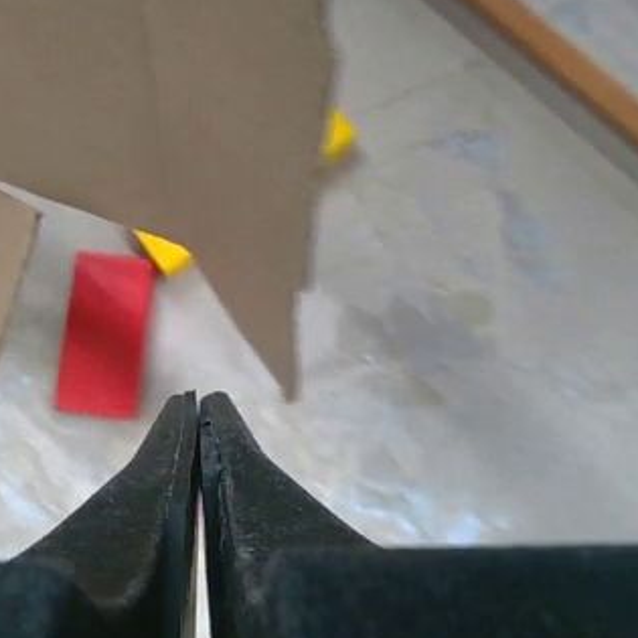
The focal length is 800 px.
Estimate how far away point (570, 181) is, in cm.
29.8
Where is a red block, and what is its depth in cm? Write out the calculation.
Location: (100, 369)
Opposite edges: (95, 416), (113, 257)
Span in pixels = √((113 − 95)² + (416 − 257)²) = 160 px
Physical span ≈ 5.7 cm
Depth = focal length × physical span / span in pixels = 800 × 5.7 / 160 = 28.5 cm
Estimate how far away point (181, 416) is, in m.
0.129
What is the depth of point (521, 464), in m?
0.283
